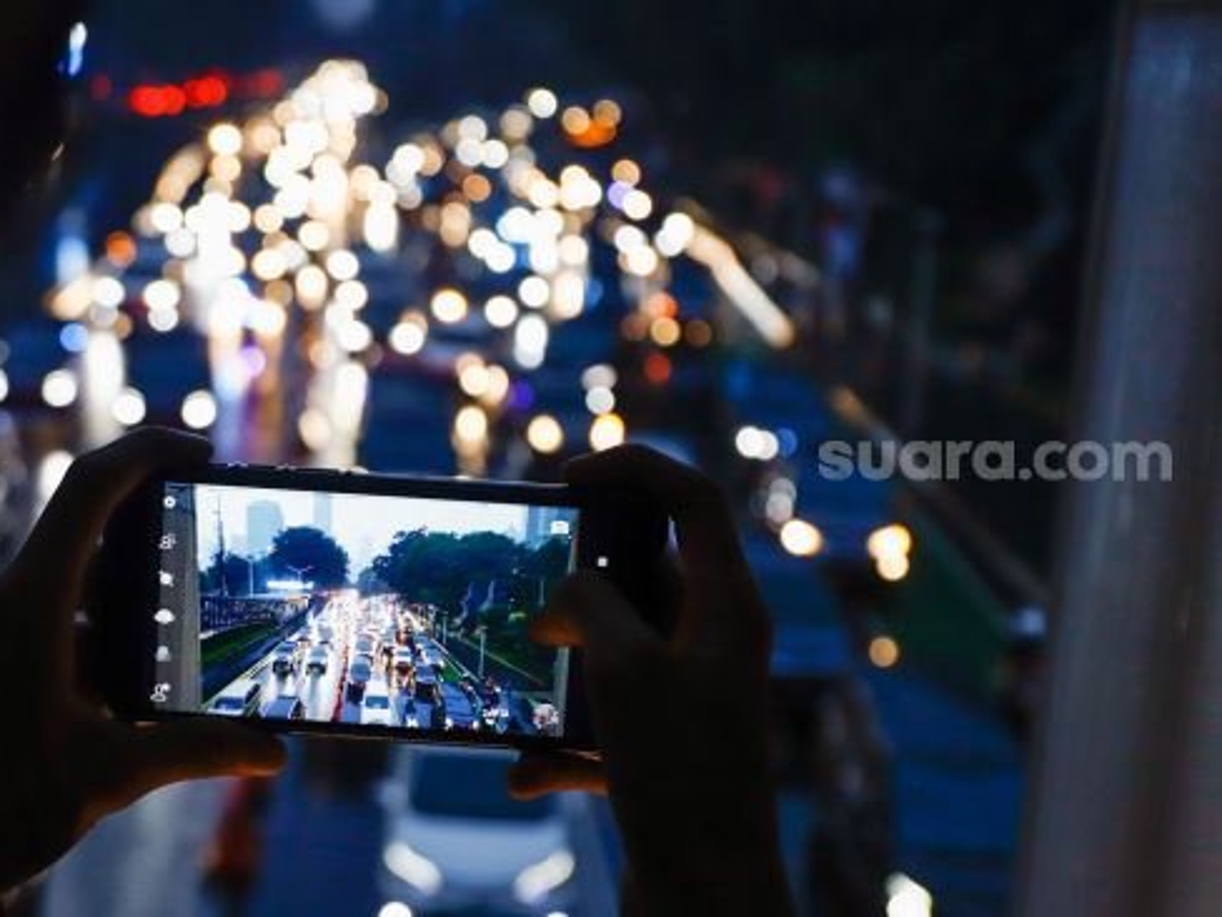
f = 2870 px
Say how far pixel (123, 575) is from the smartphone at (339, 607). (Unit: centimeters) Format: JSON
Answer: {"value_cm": 7.7}
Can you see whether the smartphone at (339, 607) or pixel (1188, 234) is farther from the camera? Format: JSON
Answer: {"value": "pixel (1188, 234)"}
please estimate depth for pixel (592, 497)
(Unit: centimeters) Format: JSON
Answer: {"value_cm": 80.6}
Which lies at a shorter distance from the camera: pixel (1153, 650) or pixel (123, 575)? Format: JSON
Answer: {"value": "pixel (123, 575)"}
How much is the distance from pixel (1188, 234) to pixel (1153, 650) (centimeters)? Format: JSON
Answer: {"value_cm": 15.4}
